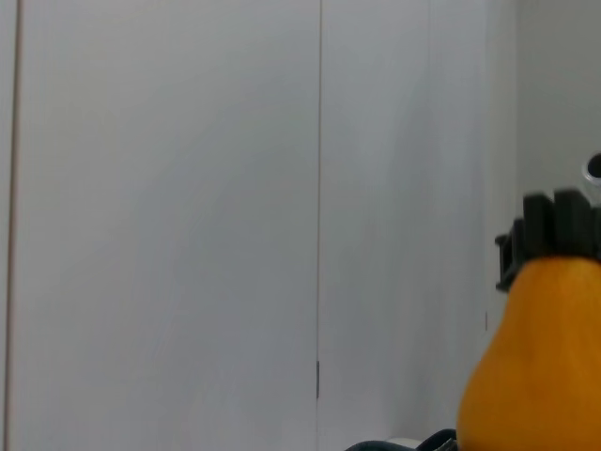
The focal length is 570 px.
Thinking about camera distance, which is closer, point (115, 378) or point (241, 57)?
point (115, 378)

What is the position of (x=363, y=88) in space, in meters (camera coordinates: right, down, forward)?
(0.093, -0.187, 0.768)

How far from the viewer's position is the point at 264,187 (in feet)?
1.89

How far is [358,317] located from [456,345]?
439mm

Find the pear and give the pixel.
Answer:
(540, 366)

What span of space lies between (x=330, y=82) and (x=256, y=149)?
0.18m

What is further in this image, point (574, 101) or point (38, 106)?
point (574, 101)

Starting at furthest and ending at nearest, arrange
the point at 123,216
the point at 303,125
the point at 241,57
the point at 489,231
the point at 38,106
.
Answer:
1. the point at 489,231
2. the point at 303,125
3. the point at 241,57
4. the point at 123,216
5. the point at 38,106

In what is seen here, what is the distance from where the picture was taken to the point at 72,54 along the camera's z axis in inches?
15.27

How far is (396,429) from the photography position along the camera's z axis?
85.9 cm

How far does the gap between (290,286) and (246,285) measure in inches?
3.10

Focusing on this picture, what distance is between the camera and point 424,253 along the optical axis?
0.96m

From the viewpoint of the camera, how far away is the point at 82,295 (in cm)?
39.1

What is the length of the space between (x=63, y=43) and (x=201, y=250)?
19.5 cm

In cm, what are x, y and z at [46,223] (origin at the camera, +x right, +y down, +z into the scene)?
(-15.8, -0.3, 36.8)

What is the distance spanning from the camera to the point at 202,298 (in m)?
0.49

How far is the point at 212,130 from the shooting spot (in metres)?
0.51

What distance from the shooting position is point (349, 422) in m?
0.73
